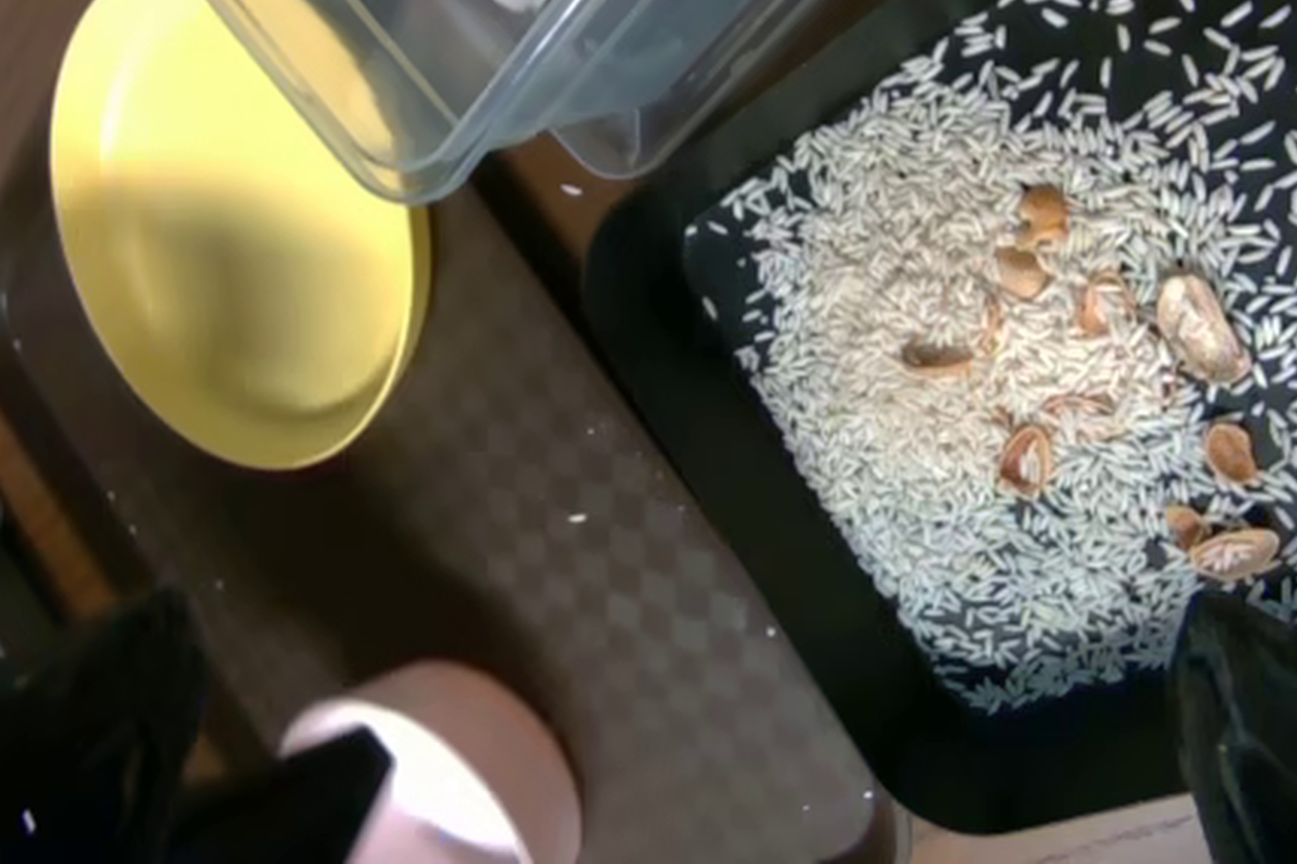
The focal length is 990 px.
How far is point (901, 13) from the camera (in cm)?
23.6
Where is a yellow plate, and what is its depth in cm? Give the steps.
Pixel: (246, 268)
Opposite edges: (61, 83), (378, 404)
Size in the image = sqrt((378 - 61)**2 + (404 - 83)**2) = 451 px
Actual size ~ 17.4 cm
Depth = focal length * actual size / size in the image = 990 * 17.4 / 451 = 38.2 cm
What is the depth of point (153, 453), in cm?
43.2
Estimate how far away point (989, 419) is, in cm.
25.8
